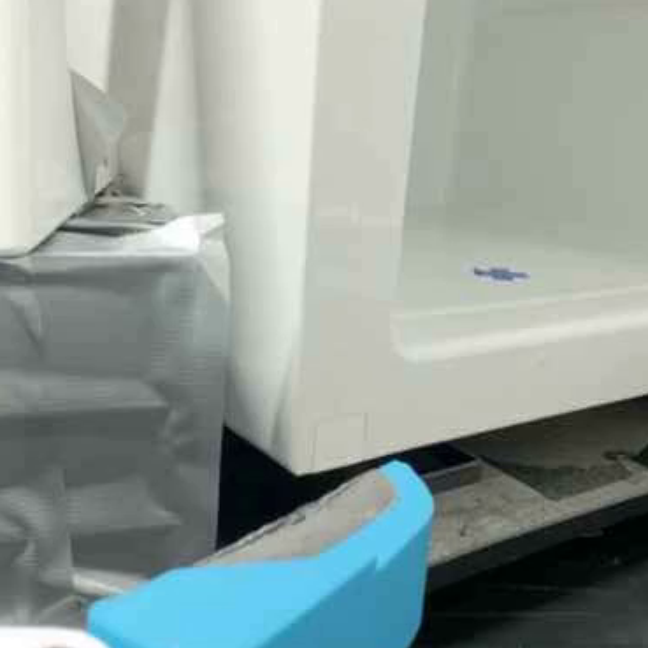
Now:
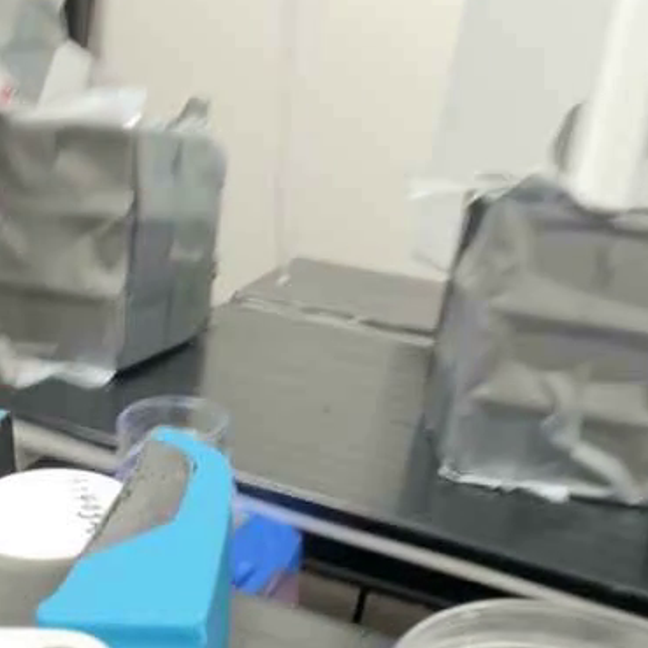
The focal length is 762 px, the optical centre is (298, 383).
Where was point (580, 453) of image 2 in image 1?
[86, 582]
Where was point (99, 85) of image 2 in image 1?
out of view
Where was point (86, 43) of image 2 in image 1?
out of view
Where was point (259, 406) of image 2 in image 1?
out of view
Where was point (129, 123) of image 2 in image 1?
out of view
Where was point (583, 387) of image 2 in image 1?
[60, 499]
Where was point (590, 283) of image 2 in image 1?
[17, 358]
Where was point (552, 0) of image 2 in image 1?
out of view
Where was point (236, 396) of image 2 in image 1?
out of view
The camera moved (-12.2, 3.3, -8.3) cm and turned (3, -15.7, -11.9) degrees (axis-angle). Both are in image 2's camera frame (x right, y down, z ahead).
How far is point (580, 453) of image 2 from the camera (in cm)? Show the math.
Match in image 1: (86, 582)
Lens distortion: small
Corrected for the turn = (86, 582) rotated by (-3, 15.7, 11.9) degrees = (258, 590)
Shift in x = 258 - 580 = -322 px
Pixels from centre = 258 - 298 = -40 px
Depth = (focal length · move right - pixels from centre · move ahead) / shift = (762 · (-12.2) - (-40) · (-8.3)) / (-322) = (-9296.4 - 332) / (-322) = -9628.4 / (-322) = 29.9 cm
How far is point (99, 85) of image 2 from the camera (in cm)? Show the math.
Match in image 1: out of view, so can't triangulate
Depth by eye ≈ 41.8 cm
